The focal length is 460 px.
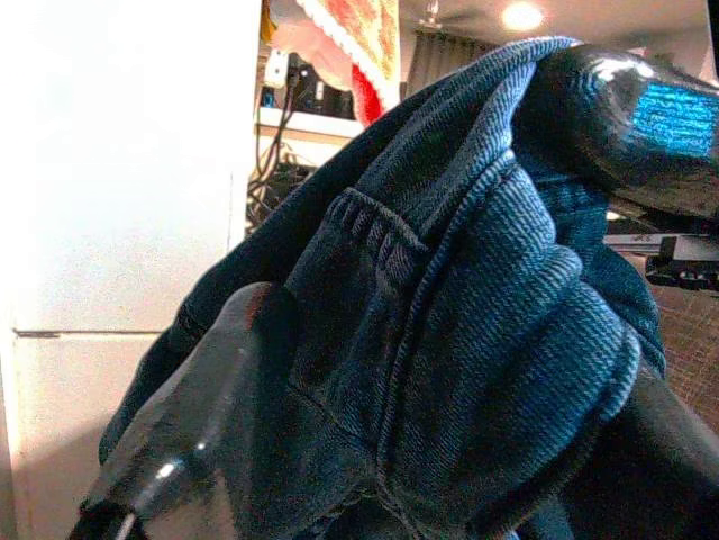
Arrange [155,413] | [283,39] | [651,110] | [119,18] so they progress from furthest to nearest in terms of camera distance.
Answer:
[283,39] > [119,18] > [651,110] > [155,413]

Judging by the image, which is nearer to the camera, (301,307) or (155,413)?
(155,413)

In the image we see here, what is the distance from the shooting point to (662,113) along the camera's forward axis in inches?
3.33

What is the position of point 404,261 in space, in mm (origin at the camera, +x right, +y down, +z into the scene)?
(7, -1, 80)

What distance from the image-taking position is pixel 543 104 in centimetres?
8.7

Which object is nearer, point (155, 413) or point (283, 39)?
point (155, 413)

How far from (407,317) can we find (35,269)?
27.4 cm

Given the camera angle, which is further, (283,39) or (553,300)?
(283,39)

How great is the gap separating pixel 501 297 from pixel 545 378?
0.012 metres

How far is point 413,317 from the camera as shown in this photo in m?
0.076

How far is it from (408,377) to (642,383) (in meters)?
0.034

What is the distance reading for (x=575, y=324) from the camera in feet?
0.201

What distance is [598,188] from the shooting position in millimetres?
96

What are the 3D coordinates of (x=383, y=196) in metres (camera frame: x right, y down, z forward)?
(0.004, -0.015, 0.095)

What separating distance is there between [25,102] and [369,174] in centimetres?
23.2

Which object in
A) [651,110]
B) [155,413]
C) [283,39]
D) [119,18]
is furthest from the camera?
[283,39]

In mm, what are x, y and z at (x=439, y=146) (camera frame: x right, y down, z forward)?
(15, -24, 90)

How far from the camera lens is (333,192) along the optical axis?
0.369ft

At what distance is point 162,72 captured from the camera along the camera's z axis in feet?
0.833

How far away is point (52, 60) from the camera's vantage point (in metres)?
0.235

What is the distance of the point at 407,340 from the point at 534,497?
0.096 feet

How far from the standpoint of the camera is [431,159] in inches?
3.53

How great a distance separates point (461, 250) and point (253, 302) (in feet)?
0.144
